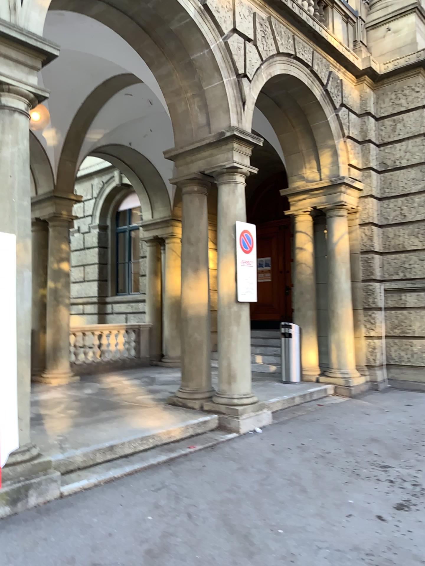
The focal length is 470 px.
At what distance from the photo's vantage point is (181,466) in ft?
14.3

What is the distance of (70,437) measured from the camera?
15.2 ft

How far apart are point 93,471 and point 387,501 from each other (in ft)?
8.05

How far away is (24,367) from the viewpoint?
12.2ft

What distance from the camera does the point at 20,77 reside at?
12.8ft

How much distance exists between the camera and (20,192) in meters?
3.78

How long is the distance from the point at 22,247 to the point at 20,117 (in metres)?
1.10

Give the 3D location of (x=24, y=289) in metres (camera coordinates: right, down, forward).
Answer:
(-1.48, 0.10, 3.73)

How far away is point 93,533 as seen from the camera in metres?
3.19

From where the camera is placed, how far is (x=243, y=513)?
3.46 meters

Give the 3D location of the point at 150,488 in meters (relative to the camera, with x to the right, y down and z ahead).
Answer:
(-0.50, 1.74, 3.87)

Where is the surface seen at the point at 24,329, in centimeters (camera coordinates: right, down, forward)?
(-148, 42, 373)

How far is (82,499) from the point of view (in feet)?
12.0

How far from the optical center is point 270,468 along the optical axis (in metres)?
4.28
